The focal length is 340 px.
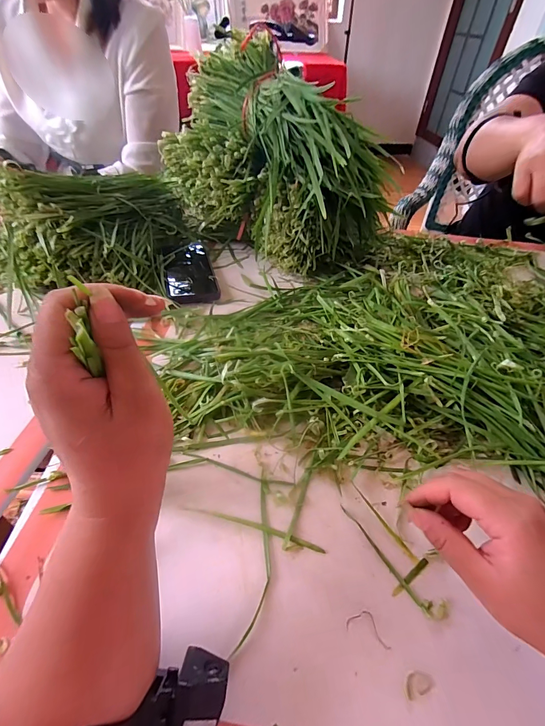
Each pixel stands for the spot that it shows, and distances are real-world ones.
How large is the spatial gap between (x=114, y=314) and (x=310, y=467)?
9.53 inches

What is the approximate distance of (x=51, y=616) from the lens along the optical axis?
0.573 ft

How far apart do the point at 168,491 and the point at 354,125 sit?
55.1cm

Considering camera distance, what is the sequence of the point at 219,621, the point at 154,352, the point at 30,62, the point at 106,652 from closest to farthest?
1. the point at 106,652
2. the point at 219,621
3. the point at 154,352
4. the point at 30,62

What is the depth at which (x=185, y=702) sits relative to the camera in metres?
0.194

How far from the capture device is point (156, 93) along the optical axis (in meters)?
0.737

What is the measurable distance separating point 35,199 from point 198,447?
0.419 m

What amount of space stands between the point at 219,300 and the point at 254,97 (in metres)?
0.300

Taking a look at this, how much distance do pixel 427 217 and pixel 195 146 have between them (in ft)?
3.697

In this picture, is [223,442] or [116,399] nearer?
[116,399]

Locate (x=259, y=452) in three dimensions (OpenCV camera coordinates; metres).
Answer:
(-0.014, 0.094, 0.360)

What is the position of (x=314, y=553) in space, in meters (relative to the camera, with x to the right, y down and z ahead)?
(0.036, 0.166, 0.297)

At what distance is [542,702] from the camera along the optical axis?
0.788 ft

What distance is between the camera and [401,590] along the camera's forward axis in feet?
0.930

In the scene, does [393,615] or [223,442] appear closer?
[393,615]

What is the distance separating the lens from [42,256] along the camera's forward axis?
470 mm

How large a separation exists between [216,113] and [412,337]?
467mm

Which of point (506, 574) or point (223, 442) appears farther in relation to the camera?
point (223, 442)

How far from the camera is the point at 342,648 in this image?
25.8 centimetres

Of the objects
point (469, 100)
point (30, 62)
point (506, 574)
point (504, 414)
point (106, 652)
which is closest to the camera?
point (106, 652)

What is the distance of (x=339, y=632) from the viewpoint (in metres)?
0.264

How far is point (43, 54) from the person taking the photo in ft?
2.357

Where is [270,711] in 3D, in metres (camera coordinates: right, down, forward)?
(-0.001, 0.239, 0.235)
